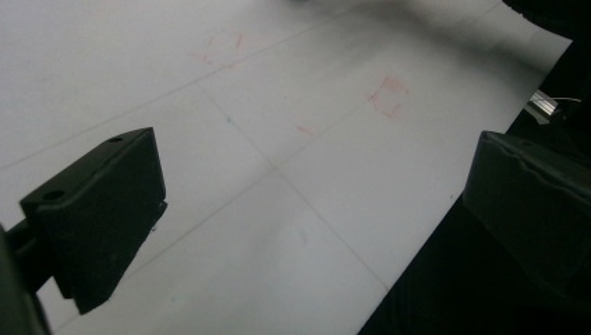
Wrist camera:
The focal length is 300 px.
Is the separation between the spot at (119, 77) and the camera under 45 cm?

yes

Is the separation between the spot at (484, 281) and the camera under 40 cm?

yes

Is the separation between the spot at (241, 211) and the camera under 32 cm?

yes

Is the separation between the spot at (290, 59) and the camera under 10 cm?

no

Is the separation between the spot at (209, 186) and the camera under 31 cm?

yes

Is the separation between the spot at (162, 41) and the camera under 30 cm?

yes

